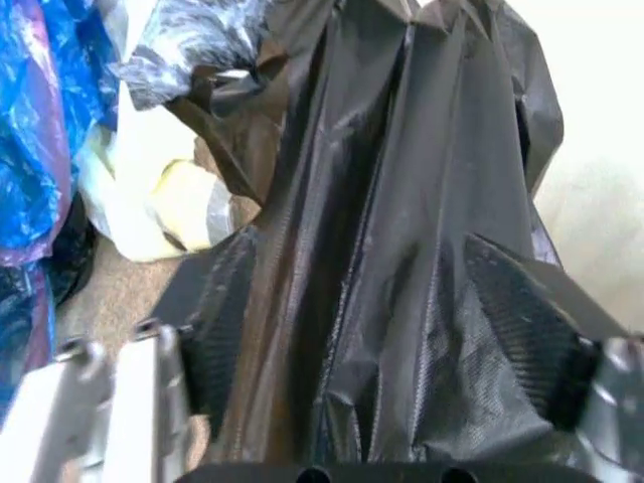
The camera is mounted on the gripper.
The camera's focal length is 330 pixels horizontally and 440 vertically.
pixel (154,166) camera distance: 444 millimeters.
pixel (171,31) z distance from camera: 162 millimeters.
range pixel (154,166) to pixel (171,31): 320 millimeters.
distance from pixel (185,231) to pixel (87,42): 238 millimeters.
viewer distance to pixel (185,231): 455 millimeters.
pixel (87,42) distance to camera: 449 millimeters.
